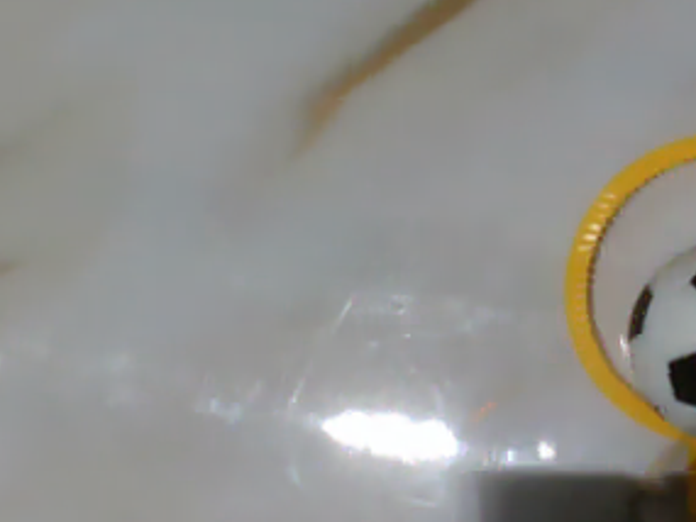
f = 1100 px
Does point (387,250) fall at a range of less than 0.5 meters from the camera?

yep

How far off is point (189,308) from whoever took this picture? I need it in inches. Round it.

Around 10 inches.

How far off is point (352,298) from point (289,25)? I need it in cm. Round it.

Straight line: 6 centimeters.

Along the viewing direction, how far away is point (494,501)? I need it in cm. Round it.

Somewhere near 23 centimeters.

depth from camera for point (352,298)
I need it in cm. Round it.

Close to 24 centimeters.

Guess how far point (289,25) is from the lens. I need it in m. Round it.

0.24 meters.

